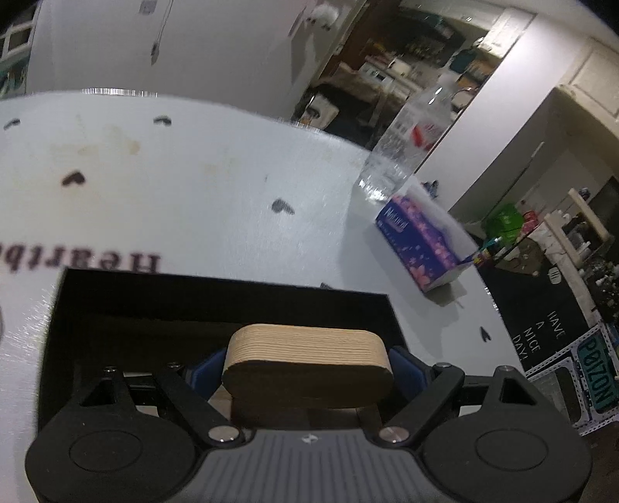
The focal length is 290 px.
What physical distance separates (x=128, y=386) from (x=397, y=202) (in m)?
0.340

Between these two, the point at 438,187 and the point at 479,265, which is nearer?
the point at 479,265

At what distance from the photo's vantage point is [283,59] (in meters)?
0.795

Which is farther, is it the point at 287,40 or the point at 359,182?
the point at 287,40

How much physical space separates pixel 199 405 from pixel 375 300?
13.8cm

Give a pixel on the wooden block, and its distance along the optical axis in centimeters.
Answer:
(305, 358), 10.9 centimeters

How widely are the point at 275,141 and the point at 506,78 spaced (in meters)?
1.712

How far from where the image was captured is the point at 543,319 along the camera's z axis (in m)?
1.048

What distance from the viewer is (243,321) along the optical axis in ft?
0.581

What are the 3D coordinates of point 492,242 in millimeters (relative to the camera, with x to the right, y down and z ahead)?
(1026, -227, 1377)

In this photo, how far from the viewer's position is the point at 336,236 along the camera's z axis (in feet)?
1.068

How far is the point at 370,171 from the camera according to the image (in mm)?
413

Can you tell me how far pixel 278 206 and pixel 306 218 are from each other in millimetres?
35

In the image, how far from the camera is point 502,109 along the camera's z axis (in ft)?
3.794

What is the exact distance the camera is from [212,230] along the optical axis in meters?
0.250

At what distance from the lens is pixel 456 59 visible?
1826 millimetres

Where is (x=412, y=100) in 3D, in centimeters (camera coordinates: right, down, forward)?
(14.5, -25.7, 33.0)

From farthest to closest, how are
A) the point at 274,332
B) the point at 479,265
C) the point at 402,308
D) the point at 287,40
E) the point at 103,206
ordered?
the point at 479,265 → the point at 287,40 → the point at 402,308 → the point at 103,206 → the point at 274,332
